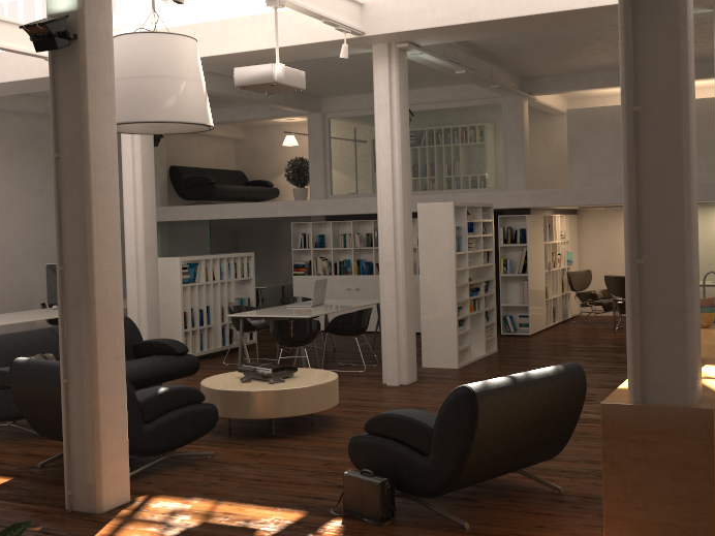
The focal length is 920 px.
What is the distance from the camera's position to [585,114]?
61.9 feet

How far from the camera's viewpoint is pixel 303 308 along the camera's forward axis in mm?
16176

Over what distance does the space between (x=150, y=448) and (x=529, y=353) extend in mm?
8916

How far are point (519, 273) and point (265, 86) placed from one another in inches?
376

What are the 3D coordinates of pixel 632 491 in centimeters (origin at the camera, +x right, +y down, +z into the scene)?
(173, 140, 572)

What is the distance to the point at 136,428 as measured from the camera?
28.7 feet

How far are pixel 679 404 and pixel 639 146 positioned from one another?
1619mm

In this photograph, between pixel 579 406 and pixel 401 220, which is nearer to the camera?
pixel 579 406

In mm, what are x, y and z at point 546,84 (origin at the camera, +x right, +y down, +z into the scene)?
(3883, -3787, 18649)

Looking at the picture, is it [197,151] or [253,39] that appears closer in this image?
[253,39]

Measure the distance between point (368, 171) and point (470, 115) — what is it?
2.72 meters

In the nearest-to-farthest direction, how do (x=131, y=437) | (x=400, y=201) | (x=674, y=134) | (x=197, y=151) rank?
(x=674, y=134) < (x=131, y=437) < (x=400, y=201) < (x=197, y=151)

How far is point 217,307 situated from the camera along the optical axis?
17.3 m

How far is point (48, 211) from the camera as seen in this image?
20468 millimetres

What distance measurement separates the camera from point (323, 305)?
54.7 feet

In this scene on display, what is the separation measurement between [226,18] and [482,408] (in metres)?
8.91

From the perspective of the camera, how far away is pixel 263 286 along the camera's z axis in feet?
75.1

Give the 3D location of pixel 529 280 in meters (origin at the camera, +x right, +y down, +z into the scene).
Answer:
(3.51, 0.25, 18.58)

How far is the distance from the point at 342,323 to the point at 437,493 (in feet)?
26.0

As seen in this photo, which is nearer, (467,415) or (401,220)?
(467,415)

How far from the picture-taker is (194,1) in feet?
50.1

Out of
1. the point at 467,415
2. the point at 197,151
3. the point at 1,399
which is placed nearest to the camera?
the point at 467,415

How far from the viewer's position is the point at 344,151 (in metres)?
21.0
